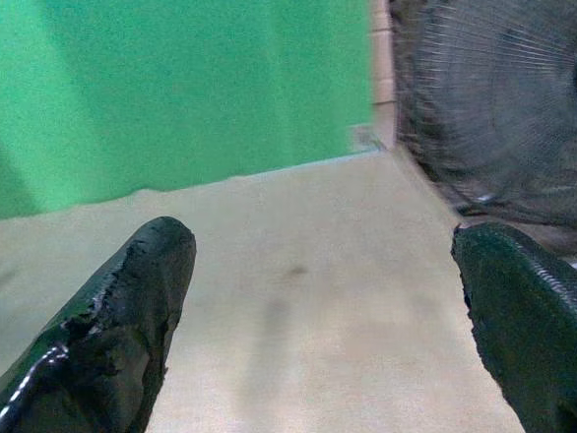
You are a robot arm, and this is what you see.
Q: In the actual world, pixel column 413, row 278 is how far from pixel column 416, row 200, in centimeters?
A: 9.4 cm
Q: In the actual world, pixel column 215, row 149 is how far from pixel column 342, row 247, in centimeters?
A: 16.9 cm
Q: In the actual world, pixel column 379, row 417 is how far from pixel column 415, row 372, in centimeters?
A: 2.9 cm
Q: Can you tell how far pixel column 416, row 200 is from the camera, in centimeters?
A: 32.1 cm
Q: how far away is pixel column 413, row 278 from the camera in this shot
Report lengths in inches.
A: 9.7 in
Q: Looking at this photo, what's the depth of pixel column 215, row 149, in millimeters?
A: 382 mm
